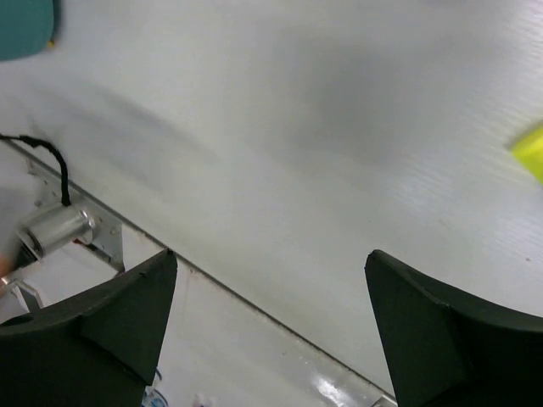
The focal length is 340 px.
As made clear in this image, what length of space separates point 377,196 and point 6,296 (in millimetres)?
1079

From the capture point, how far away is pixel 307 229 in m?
0.328

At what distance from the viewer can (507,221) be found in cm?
23.8

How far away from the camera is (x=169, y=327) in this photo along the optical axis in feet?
1.856

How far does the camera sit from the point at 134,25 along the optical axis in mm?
309

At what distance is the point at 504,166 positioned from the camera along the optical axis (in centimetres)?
22.2

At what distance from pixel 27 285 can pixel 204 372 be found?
1.827 ft

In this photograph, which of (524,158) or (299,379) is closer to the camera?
(524,158)

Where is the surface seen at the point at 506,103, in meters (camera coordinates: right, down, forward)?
(0.142, -0.065, 0.206)

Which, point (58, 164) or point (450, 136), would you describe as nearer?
point (450, 136)

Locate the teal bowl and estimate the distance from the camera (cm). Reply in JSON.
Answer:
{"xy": [21, 25], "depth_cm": 31.8}

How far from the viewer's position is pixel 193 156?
0.354 meters

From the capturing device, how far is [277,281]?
0.385m

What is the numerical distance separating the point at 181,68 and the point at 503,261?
0.317 metres

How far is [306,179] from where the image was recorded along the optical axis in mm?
301

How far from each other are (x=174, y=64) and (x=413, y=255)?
0.908ft

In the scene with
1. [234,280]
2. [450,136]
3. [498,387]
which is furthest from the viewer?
[234,280]

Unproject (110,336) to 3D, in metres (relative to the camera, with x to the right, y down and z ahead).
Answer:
(-0.044, 0.034, 0.087)
